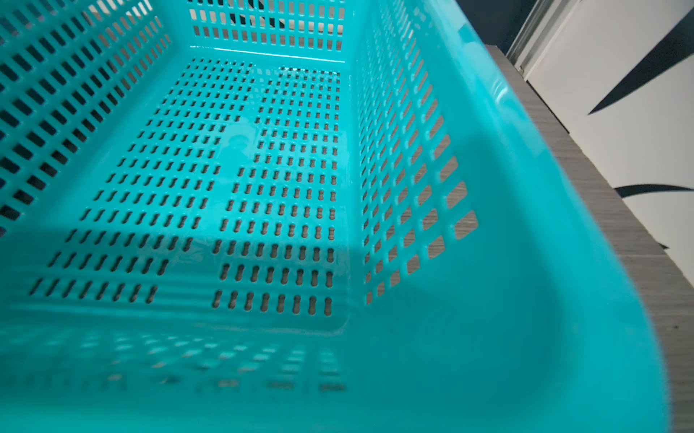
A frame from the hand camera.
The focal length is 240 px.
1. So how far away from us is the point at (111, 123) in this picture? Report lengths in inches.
Around 7.7 in
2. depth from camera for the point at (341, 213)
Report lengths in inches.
Around 7.1 in
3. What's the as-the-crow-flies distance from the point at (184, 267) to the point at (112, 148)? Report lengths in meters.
Around 0.124 m
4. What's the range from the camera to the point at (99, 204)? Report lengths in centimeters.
Around 16.6 cm
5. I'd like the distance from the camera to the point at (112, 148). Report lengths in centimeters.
Around 19.2 cm
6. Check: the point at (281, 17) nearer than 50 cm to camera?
Yes
